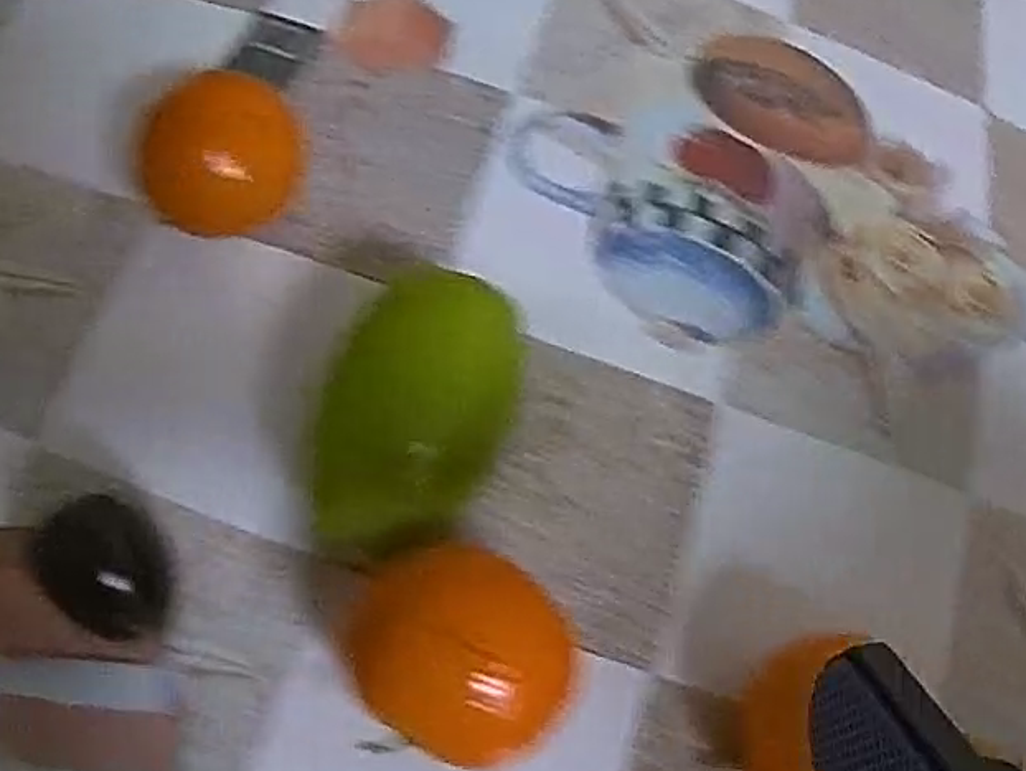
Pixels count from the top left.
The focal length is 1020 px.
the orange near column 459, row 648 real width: 3.8 centimetres
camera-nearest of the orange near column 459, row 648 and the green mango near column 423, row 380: The orange
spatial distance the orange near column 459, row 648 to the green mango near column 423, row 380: 4.8 centimetres
